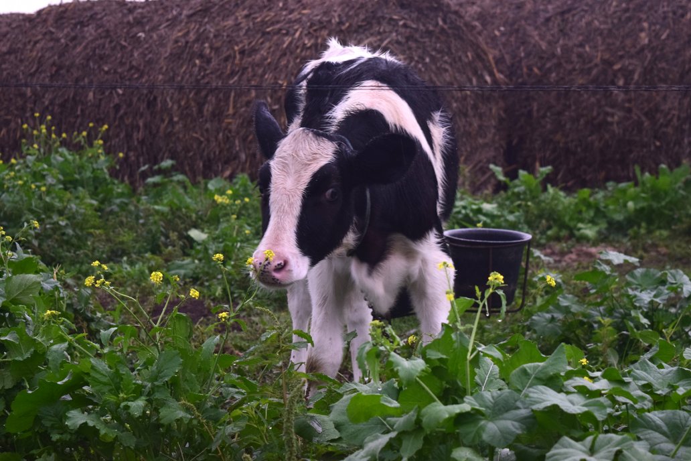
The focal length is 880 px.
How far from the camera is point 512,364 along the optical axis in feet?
8.55

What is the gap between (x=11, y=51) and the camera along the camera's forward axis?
9742mm

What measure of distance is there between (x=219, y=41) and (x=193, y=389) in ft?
21.6

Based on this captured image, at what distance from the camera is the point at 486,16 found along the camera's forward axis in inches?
384

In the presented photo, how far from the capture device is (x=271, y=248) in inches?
135

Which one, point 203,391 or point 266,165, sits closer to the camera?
point 203,391

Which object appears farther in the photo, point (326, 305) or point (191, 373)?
point (326, 305)

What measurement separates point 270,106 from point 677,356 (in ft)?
18.4

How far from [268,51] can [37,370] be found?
618 centimetres

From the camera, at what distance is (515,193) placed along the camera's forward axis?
27.9 feet

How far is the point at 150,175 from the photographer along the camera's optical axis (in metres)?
9.36

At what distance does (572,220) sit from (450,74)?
2.04m

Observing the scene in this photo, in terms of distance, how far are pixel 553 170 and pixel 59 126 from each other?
214 inches

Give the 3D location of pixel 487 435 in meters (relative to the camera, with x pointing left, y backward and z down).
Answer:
(-0.36, -2.24, 0.52)

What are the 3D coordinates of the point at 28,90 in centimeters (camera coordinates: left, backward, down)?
(347, -966, -154)

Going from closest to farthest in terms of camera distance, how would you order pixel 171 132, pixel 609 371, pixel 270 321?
1. pixel 609 371
2. pixel 270 321
3. pixel 171 132

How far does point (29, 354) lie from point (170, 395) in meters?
0.52

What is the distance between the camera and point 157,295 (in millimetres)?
2969

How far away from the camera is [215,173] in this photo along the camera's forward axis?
9.08 m

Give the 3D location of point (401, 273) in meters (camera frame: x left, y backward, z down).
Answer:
(-0.26, -4.14, 0.20)

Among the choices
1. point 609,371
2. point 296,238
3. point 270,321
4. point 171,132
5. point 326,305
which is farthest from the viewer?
point 171,132

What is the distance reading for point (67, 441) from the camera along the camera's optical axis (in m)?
2.94

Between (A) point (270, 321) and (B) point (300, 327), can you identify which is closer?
(B) point (300, 327)
